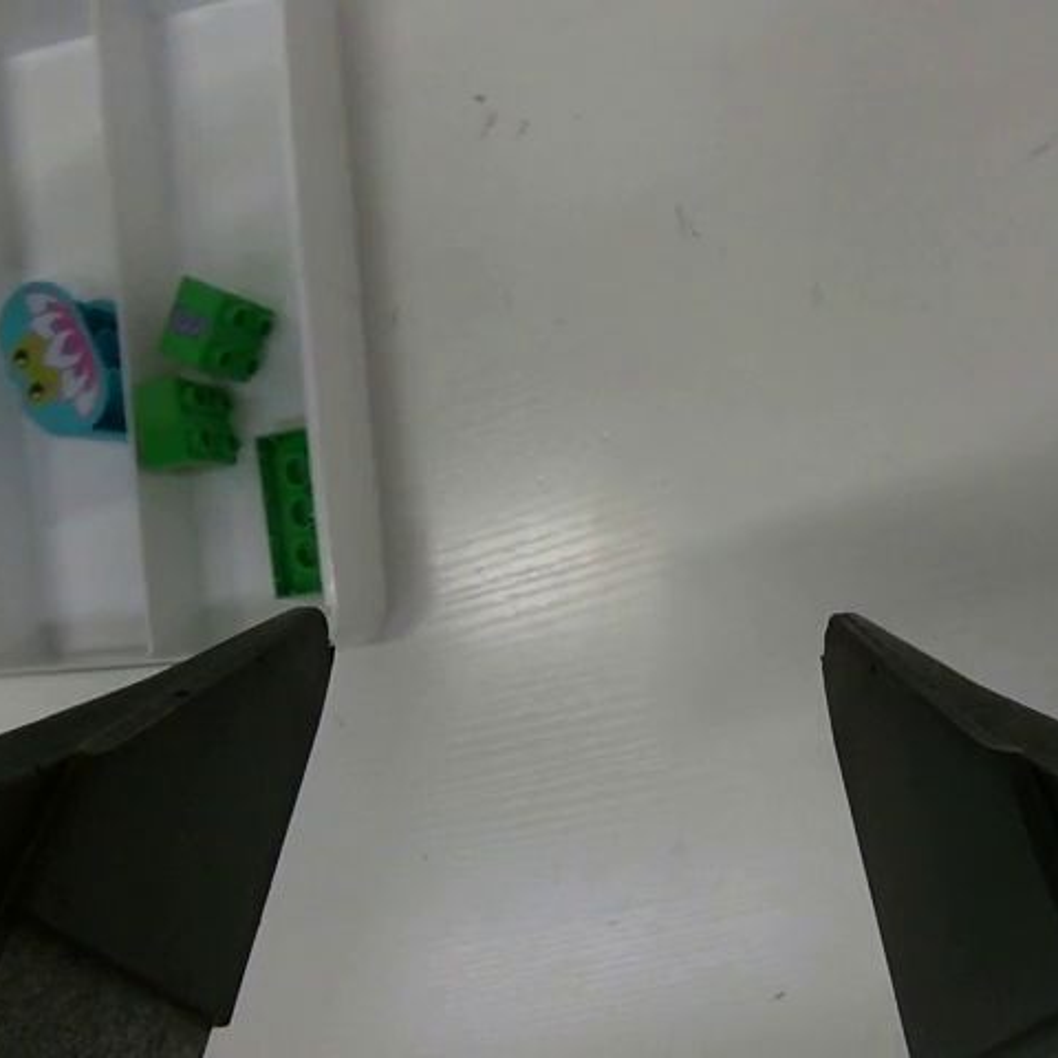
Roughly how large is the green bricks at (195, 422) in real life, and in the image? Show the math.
Actual size ≈ 3.5 cm
Opposite edges: (138, 428), (232, 419)
Size in the image = sqrt((232 - 138)^2 + (428 - 419)^2) = 94 px
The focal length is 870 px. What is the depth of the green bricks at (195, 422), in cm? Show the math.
Distance = focal length * actual size / size in the image = 870 * 3.5 / 94 = 32.4 cm
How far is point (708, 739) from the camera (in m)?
0.311
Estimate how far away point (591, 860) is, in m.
0.320
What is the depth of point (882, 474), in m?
0.298
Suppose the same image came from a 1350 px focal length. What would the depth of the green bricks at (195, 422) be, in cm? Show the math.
Distance = focal length * actual size / size in the image = 1350 * 3.5 / 94 = 50.3 cm
